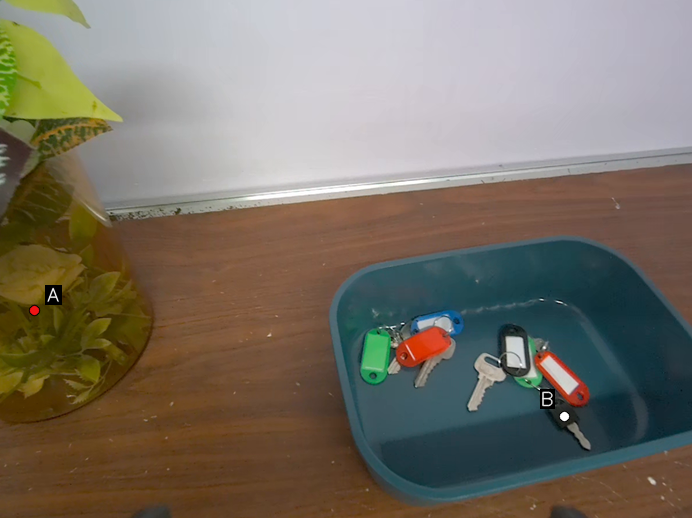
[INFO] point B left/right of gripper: right
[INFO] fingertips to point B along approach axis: 16.3 centimeters
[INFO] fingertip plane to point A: 15.0 centimeters
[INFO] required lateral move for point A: left
